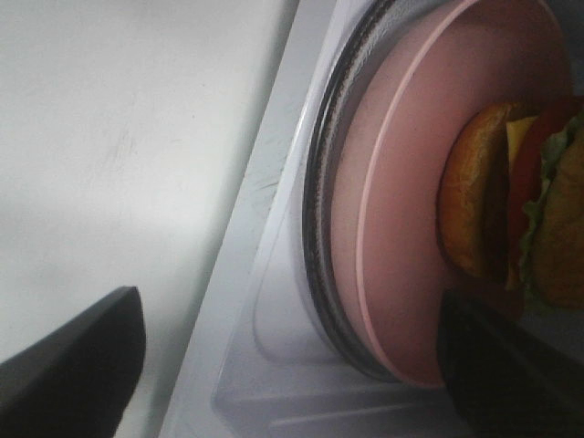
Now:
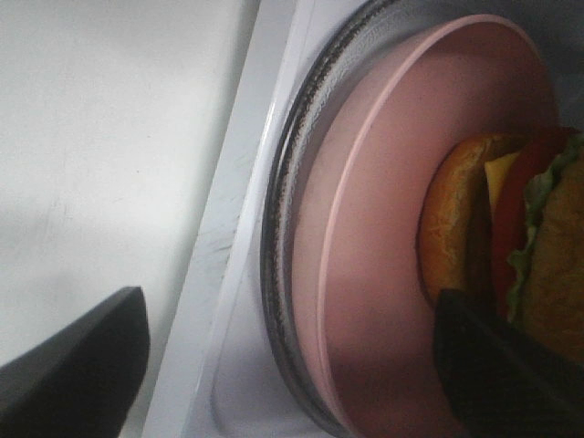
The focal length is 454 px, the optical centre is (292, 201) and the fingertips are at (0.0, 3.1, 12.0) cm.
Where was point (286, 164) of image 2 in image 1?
[331, 112]
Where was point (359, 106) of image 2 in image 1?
[398, 62]
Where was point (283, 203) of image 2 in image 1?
[325, 146]
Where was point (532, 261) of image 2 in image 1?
[544, 211]
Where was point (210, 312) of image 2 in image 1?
[256, 239]
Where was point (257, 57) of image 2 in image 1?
[306, 16]
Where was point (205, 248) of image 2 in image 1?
[252, 187]
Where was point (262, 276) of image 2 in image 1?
[303, 212]
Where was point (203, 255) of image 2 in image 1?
[250, 192]
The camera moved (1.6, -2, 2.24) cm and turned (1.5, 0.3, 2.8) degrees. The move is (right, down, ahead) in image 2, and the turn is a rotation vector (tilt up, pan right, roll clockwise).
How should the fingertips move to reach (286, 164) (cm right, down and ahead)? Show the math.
In image 1: (331, 112)
Lens distortion: small
With the camera's turn undone = (331, 112) rotated by (-1.5, -0.3, -2.8) degrees = (324, 123)
Disparity in y = 123 − 164 = -41 px
Pixels from centre = 123 − 201 = -78 px
Depth = (focal length × move down − pixels from centre × move ahead) / disparity = (454 × (-2) − (-78) × 2.24) / (-41) = (-908 − (-174.72)) / (-41) = -733.28 / (-41) = 17.9 cm
Right of the camera = (x − centre x) × depth / focal length = (286 − 292) × 17.9 / 454 = -0.2 cm
Down from the camera = (y − centre y) × depth / focal length = (164 − 201) × 17.9 / 454 = -1.5 cm
From the fingertips = (right, down, depth) − fingertips = (-0.2, -1.5, 17.9) − (0.0, 3.1, 12.0) = (-0.2, -4.6, 5.9) cm
Would closing now pinch that exact spot? no
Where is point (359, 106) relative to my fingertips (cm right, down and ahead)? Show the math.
In image 1: (398, 62)
Lens distortion: small
With the camera's turn undone = (398, 62) rotated by (-1.5, -0.3, -2.8) degrees = (388, 70)
Disparity in y = 70 − 106 = -36 px
Pixels from centre = 70 − 201 = -131 px
Depth = (focal length × move down − pixels from centre × move ahead) / disparity = (454 × (-2) − (-131) × 2.24) / (-36) = (-908 − (-293.44)) / (-36) = -614.56 / (-36) = 17.1 cm
Right of the camera = (x − centre x) × depth / focal length = (359 − 292) × 17.1 / 454 = 2.5 cm
Down from the camera = (y − centre y) × depth / focal length = (106 − 201) × 17.1 / 454 = -3.6 cm
From the fingertips = (right, down, depth) − fingertips = (2.5, -3.6, 17.1) − (0.0, 3.1, 12.0) = (2.5, -6.7, 5.1) cm
Would closing now pinch that exact spot? no
